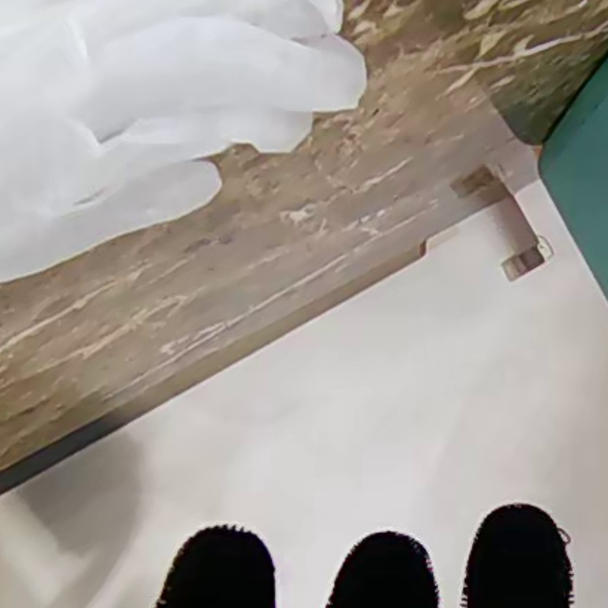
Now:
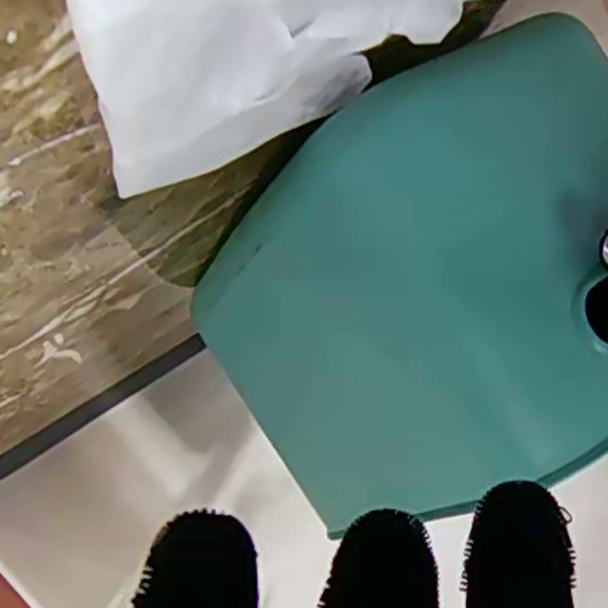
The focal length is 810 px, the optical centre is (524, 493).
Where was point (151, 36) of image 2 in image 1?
out of view
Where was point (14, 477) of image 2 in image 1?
out of view
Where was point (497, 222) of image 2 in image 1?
moved
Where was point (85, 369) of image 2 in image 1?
out of view
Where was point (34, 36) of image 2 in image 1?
out of view
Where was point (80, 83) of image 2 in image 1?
out of view
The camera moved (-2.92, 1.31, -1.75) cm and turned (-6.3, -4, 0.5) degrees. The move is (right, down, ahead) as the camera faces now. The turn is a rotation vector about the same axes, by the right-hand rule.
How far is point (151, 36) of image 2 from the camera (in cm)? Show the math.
Same point in image 1: out of view, so can't triangulate
Depth ≈ 17.1 cm
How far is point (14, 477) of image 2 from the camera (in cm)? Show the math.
Same point in image 1: out of view, so can't triangulate
Depth ≈ 53.8 cm
